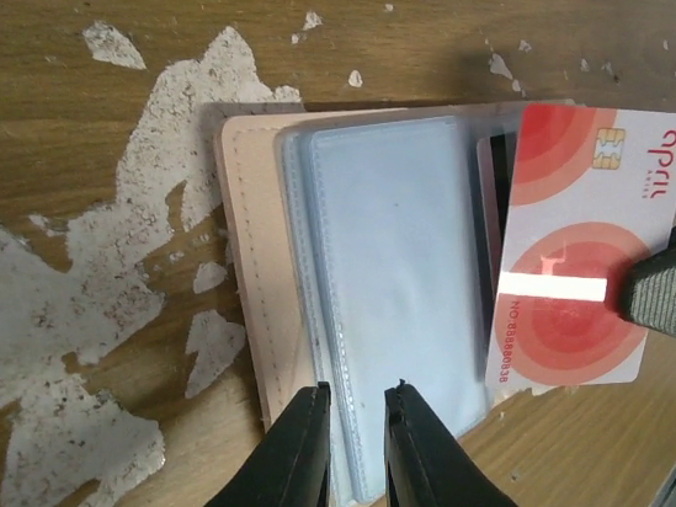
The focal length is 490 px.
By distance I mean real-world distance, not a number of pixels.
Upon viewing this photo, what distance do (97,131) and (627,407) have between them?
0.934 ft

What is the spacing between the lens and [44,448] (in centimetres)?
8.7

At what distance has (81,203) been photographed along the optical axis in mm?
88

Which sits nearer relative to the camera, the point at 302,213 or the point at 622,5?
the point at 302,213

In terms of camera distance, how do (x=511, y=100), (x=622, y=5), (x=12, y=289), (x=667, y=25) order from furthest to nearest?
(x=667, y=25)
(x=622, y=5)
(x=511, y=100)
(x=12, y=289)

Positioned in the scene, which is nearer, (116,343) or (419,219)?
(116,343)

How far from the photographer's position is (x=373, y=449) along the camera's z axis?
0.413 ft

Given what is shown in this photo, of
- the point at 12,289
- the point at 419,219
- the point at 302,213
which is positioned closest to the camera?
the point at 12,289

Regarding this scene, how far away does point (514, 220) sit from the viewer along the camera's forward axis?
13.6 cm

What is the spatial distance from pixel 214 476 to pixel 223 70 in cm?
8.8

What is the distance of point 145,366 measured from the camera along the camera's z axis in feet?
0.318

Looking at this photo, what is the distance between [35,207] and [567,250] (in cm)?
13.1

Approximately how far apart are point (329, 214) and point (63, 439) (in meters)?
0.067

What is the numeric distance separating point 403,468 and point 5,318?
69 millimetres

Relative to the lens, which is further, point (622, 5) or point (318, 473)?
point (622, 5)

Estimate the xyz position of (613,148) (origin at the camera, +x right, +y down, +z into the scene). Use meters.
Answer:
(0.078, -0.030, 0.132)

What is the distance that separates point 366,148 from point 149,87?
0.161 ft

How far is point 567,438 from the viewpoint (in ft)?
0.703

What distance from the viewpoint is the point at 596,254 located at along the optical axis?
140 millimetres

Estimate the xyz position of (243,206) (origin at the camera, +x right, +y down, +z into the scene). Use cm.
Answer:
(-1.9, -1.0, 9.9)

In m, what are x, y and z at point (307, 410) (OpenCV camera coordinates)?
(-0.005, 0.026, 0.082)

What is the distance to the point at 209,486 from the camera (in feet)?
0.352

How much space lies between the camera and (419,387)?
13.6cm
